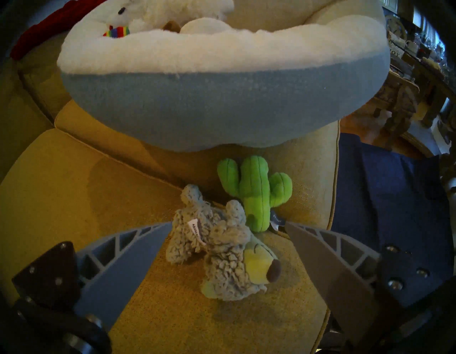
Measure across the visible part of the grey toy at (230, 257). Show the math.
Actual size: about 10.8 cm
Endpoints: (179, 209), (265, 289)
Size in the image = sqrt((265 - 179)^2 + (289 - 209)^2) = 117 px
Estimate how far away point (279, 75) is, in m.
0.10
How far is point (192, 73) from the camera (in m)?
0.10
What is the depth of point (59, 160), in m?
0.27
